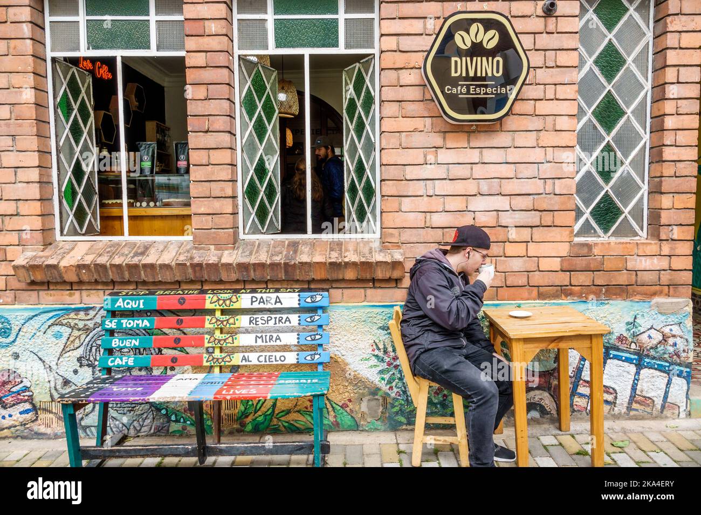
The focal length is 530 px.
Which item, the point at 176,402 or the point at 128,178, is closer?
the point at 176,402

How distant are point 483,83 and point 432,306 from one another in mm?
1678

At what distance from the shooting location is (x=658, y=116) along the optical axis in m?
3.97

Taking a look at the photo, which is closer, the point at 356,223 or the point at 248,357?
the point at 248,357

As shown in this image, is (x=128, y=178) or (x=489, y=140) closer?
(x=489, y=140)

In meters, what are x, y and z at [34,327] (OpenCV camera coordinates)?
(-2.34, 0.52, 3.91)

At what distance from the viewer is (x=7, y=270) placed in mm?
3939

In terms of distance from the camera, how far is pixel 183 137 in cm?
607

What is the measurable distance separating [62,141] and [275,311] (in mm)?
2155

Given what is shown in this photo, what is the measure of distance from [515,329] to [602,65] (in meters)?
2.21

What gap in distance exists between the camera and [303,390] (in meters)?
3.15

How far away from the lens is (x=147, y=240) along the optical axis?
13.6 ft

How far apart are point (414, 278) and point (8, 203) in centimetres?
303

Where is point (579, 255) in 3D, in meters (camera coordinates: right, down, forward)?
(1.71, -0.01, 3.96)

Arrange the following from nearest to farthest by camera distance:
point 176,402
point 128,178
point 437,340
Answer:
point 437,340, point 176,402, point 128,178

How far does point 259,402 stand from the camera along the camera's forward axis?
3.96m

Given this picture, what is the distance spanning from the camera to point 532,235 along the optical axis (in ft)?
12.9

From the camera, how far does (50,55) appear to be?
402 cm

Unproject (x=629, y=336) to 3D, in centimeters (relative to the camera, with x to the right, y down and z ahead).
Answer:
(212, 60, 402)

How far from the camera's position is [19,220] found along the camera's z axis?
3920mm

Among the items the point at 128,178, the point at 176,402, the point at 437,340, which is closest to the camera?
the point at 437,340

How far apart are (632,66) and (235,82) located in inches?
119

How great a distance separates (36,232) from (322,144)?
394 cm
